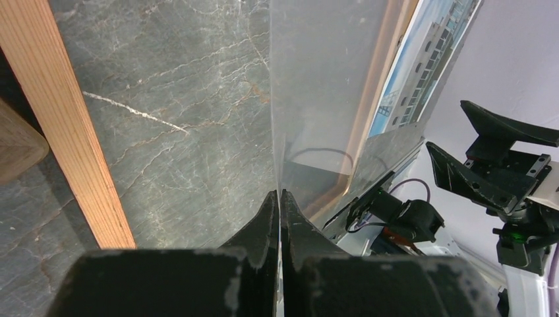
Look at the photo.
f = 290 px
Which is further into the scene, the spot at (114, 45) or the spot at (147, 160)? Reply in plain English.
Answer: The spot at (147, 160) sits farther back.
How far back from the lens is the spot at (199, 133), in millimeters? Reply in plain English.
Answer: Somewhere near 205 mm.
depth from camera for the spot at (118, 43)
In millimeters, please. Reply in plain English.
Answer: It's roughly 139 mm from the lens.
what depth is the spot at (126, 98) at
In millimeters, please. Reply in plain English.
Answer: Looks like 155 mm.
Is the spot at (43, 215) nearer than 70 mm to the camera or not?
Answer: No.
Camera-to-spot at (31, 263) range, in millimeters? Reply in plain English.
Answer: Its depth is about 161 mm.
